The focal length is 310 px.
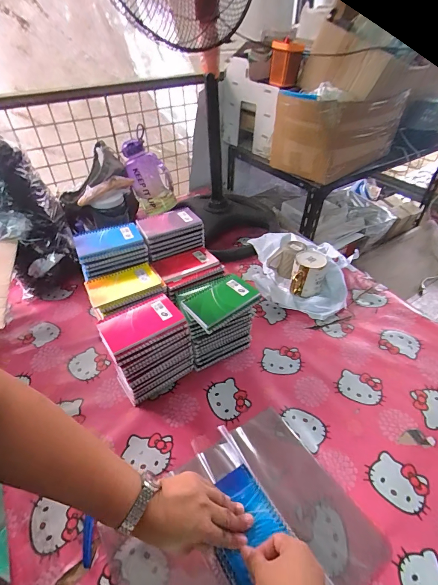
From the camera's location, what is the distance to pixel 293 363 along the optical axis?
653mm

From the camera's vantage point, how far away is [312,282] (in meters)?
0.77

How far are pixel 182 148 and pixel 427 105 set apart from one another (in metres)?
0.89

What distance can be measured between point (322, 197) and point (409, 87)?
0.39 metres

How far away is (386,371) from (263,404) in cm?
26.8

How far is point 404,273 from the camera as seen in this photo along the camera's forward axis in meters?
1.31

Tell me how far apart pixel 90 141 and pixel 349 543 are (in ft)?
3.70

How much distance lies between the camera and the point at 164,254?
694mm

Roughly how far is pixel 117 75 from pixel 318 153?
0.90 m

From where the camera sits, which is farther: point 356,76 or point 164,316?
point 356,76

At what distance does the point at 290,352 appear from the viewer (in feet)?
2.21

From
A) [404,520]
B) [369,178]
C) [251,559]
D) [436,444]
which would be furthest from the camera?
[369,178]

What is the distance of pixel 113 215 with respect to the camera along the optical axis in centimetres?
92.7

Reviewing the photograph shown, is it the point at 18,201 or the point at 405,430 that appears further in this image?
the point at 18,201

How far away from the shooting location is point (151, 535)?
1.160 ft

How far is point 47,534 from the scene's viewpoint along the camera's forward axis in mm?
442

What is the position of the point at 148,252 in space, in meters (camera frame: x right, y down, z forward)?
(-0.154, -0.088, 0.677)

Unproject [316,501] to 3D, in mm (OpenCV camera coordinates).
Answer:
(149, 317, 471)

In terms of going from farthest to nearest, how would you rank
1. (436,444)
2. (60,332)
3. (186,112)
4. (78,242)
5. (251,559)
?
(186,112)
(60,332)
(78,242)
(436,444)
(251,559)

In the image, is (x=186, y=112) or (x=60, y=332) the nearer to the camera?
(x=60, y=332)

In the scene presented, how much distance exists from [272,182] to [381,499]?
118.0cm

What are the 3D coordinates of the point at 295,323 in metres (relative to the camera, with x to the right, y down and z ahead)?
(0.180, 0.074, 0.731)

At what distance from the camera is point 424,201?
1.42 m
